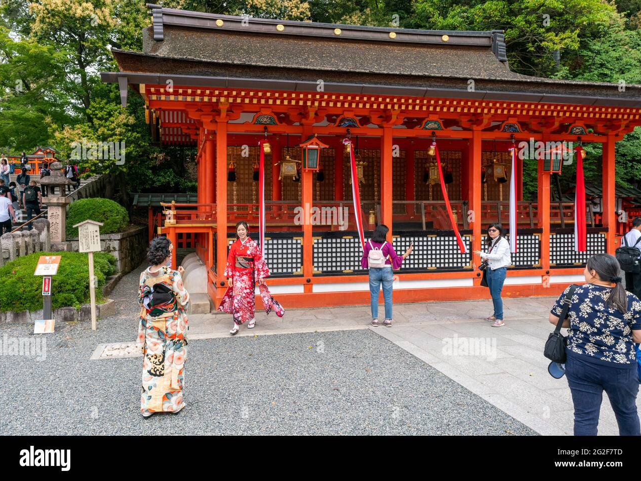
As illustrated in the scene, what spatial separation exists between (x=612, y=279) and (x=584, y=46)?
20.3 metres

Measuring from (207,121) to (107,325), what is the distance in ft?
14.6

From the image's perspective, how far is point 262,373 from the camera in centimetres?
554

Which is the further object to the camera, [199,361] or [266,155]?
[266,155]

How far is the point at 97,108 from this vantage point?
53.8 feet

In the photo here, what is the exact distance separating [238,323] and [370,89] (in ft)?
16.4

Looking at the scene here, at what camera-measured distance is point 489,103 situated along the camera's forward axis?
9.07 metres

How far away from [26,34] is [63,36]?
2.75 metres

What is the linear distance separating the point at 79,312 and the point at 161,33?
24.2 feet

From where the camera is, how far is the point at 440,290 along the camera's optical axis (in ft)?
32.4

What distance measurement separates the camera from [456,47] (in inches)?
531

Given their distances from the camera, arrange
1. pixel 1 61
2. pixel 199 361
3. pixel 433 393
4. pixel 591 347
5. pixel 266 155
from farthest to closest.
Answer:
pixel 1 61
pixel 266 155
pixel 199 361
pixel 433 393
pixel 591 347

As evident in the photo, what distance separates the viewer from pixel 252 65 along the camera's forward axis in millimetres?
8103

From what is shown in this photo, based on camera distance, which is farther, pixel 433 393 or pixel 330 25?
pixel 330 25

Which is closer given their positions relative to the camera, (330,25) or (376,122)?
(376,122)

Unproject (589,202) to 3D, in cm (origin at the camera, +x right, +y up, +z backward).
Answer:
(728, 102, -1153)

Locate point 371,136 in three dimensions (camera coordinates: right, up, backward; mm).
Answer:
(1491, 2997, -12319)

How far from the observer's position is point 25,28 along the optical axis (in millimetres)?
19813

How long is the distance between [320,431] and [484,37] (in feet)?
45.0

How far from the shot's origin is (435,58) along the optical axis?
12645 mm

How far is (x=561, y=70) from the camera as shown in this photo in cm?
1749

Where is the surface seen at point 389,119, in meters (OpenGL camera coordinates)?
(1.51, 2.64, -9.31)

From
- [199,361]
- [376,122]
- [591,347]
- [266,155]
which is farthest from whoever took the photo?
[266,155]
